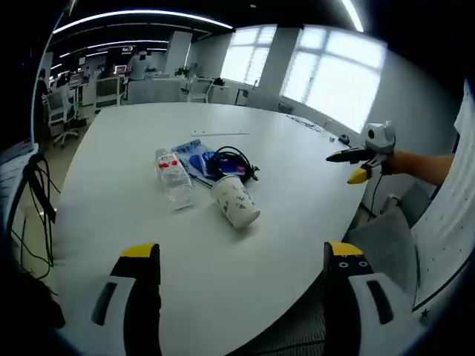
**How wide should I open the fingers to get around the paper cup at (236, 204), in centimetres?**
5.4

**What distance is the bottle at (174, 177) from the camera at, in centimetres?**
28.1

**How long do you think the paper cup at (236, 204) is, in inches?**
3.7

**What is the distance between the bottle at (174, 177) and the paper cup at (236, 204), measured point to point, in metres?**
0.131

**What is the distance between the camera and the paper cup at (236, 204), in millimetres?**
261

